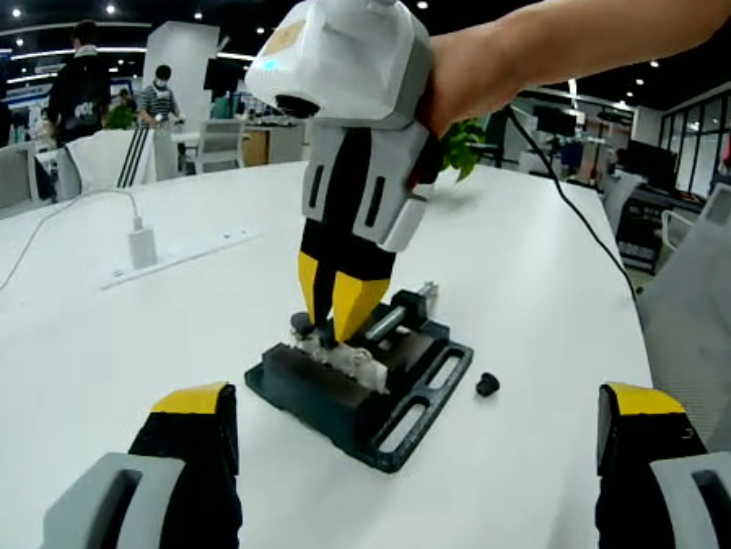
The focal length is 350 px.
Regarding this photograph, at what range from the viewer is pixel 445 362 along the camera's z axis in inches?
11.49

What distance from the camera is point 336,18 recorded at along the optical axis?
0.108m

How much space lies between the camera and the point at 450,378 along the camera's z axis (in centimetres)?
26.5

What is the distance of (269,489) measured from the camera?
17.1 centimetres

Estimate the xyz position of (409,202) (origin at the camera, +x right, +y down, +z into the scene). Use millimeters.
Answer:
(21, -35, 167)

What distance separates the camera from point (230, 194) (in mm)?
813

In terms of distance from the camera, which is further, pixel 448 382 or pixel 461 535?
pixel 448 382

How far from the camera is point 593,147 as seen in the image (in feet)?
13.599

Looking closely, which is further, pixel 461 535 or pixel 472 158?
pixel 472 158

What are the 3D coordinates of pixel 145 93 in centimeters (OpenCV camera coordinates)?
(-294.7, -219.5, 333.6)

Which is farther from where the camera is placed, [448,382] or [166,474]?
[448,382]

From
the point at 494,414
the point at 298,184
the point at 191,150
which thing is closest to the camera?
the point at 494,414

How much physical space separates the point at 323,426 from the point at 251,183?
87.3 centimetres

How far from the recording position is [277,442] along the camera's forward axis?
206 mm

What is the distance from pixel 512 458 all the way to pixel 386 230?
0.173m

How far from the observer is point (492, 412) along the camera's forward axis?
9.32 inches

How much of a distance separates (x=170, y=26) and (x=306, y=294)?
6422 millimetres

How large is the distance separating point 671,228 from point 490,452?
2.529m

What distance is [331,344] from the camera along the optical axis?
221 mm

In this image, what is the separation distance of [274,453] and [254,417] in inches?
1.38

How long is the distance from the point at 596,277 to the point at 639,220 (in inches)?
102.49

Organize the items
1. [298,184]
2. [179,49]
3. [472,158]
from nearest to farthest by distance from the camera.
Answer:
[472,158], [298,184], [179,49]

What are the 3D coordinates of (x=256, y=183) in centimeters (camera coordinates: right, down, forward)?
(-32.4, -25.8, 94.9)
